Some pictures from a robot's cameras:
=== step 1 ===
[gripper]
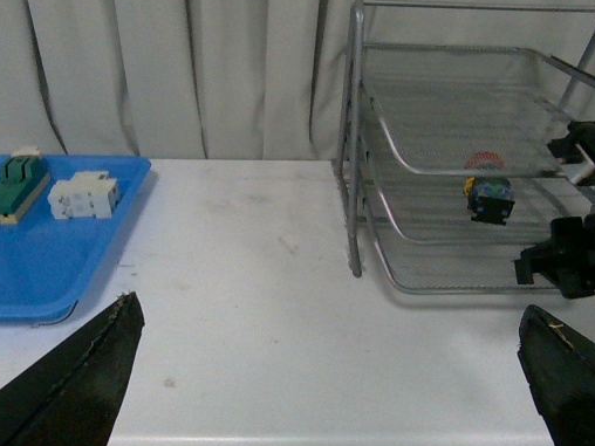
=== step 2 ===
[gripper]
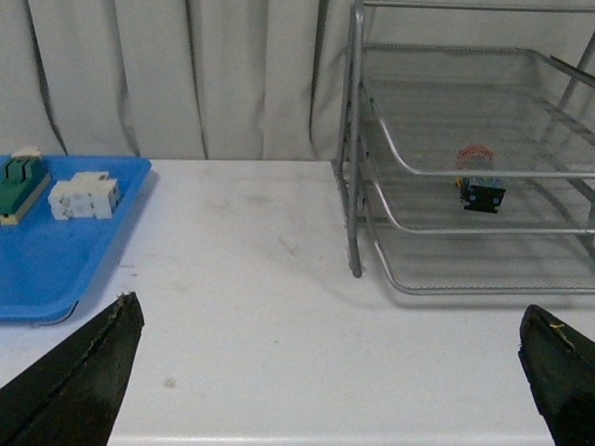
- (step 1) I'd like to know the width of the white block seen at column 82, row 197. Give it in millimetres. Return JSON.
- {"result_mm": 84}
